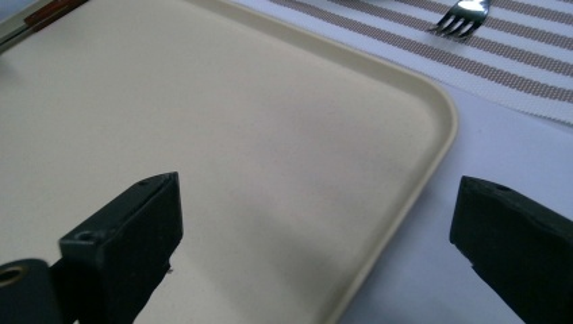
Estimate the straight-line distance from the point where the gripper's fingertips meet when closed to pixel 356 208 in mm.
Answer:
45

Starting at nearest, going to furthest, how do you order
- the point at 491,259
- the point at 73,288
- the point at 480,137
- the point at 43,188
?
the point at 73,288 → the point at 491,259 → the point at 480,137 → the point at 43,188

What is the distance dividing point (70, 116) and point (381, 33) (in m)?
0.230

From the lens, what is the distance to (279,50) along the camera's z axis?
208mm

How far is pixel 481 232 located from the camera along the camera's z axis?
0.259 feet

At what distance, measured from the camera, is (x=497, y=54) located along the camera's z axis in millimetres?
183

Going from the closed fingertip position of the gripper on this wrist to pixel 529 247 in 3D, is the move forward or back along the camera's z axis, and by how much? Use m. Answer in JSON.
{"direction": "back", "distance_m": 0.046}

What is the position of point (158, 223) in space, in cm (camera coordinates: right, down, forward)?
(-3.2, 1.6, 7.5)

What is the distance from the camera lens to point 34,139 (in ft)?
0.668

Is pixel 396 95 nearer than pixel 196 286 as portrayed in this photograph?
No

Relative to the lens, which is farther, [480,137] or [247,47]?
[247,47]

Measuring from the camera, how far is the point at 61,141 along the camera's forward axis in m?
0.199

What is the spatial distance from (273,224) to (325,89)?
0.298 ft

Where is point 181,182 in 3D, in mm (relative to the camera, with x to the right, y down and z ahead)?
(-60, 12, 168)

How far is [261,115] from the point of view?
183 mm

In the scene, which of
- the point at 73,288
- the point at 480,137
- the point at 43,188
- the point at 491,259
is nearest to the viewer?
the point at 73,288

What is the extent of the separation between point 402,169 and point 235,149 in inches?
3.65

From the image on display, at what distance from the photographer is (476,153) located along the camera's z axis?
154 millimetres

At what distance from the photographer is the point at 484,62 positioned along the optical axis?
181mm

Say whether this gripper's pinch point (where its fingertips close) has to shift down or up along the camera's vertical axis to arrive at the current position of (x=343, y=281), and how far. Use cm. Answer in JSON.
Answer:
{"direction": "down", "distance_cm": 4.7}

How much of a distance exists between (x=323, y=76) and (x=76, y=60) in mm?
208

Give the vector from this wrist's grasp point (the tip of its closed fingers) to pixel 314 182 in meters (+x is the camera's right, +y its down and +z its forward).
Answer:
(0.006, 0.005, 0.043)

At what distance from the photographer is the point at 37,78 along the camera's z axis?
0.783 feet

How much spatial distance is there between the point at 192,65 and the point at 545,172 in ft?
0.730

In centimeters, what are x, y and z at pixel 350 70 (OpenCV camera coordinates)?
(4.1, -5.8, 18.8)

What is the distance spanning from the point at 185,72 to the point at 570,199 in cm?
23.4

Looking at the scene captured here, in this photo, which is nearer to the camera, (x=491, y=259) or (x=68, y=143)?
(x=491, y=259)
